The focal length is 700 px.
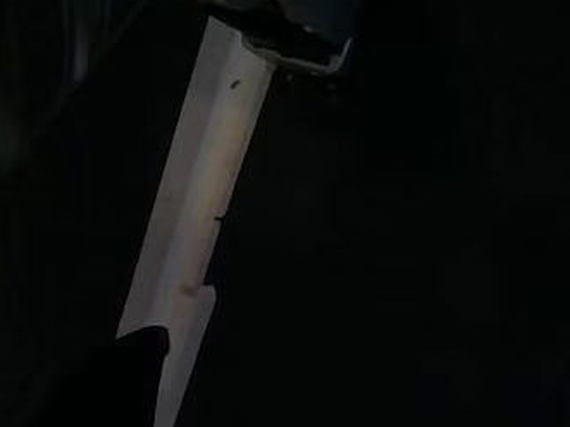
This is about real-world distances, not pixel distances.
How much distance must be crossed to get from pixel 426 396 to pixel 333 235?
0.392 ft

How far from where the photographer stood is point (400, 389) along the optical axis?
43.4 centimetres

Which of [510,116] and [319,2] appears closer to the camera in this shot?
[319,2]

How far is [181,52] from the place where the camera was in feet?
1.316

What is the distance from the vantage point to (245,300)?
17.11 inches

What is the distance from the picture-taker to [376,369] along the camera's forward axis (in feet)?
1.419

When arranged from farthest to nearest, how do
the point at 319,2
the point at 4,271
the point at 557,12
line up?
the point at 4,271, the point at 557,12, the point at 319,2

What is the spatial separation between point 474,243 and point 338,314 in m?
0.093

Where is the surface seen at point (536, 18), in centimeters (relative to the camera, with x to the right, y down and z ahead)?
(13.0, -10.1, 35.8)

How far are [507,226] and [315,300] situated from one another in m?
0.122

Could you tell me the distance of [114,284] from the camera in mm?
453

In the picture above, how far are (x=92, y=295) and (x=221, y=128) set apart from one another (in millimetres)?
145

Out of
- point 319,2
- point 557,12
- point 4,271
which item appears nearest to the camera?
point 319,2

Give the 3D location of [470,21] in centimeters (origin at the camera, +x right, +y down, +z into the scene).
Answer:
(9.8, -10.1, 36.5)

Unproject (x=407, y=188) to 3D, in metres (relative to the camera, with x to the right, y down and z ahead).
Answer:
(0.070, -0.014, 0.397)

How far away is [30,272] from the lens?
0.463 meters

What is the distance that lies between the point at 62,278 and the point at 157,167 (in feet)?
0.339

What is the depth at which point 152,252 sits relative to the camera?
44.0 centimetres

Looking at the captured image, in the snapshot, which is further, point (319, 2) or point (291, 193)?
point (291, 193)

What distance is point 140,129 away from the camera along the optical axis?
1.380 feet

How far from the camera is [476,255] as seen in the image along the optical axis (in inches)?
15.78

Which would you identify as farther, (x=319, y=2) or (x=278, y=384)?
(x=278, y=384)

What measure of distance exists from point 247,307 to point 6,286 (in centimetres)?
16.6
